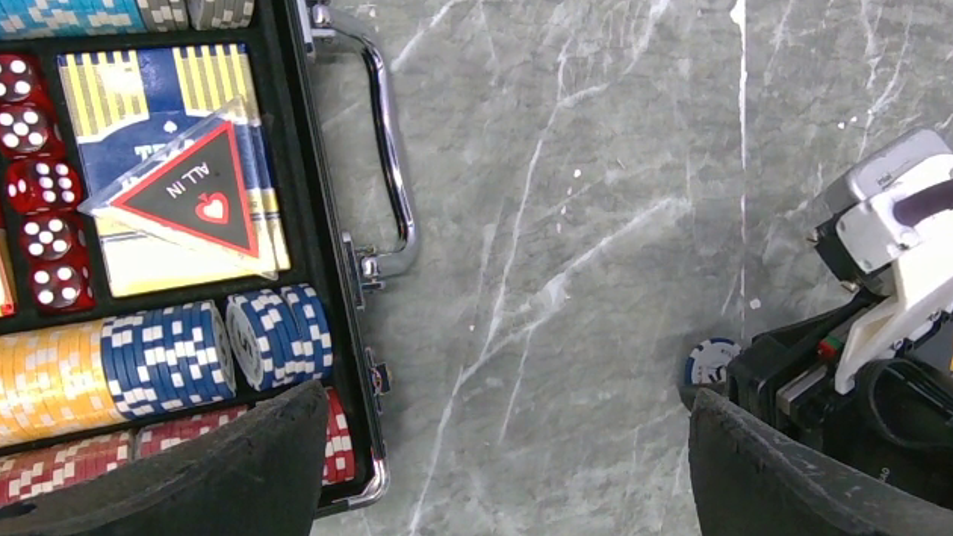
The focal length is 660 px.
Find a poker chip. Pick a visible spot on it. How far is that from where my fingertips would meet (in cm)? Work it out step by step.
Where the fingertips would meet: at (508, 399), depth: about 14.9 cm
Poker chip: at (713, 352), depth: about 36.1 cm
Ahead = object depth - fingertip depth = 36.1 - 14.9 = 21.2 cm
Right of the fingertips: about 10.4 cm
Down from the fingertips: about -0.1 cm
Total distance = sqrt(ahead^2 + right^2 + down^2) = sqrt(21.2^2 + 10.4^2 + (-0.1)^2) = 23.6 cm
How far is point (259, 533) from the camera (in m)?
0.112
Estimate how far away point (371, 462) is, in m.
0.272
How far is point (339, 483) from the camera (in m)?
0.266
